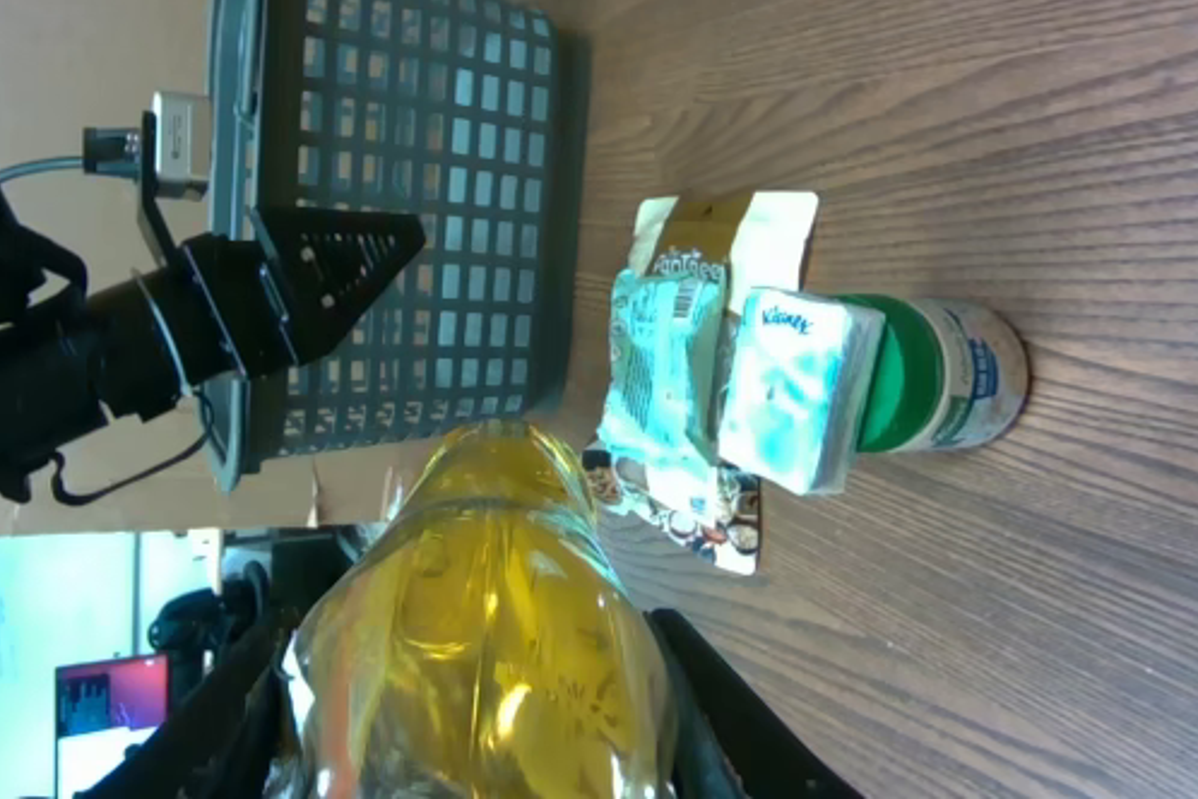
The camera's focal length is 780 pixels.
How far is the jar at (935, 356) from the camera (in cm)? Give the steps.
Actual size: about 6.1 cm
Opposite edges: (935, 299), (935, 448)
Size in the image = 448 - 299 = 149 px
Distance from the camera = focal length * actual size / size in the image = 780 * 6.1 / 149 = 31.9 cm
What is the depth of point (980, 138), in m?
0.352
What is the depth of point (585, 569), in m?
0.084
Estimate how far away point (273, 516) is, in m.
0.999
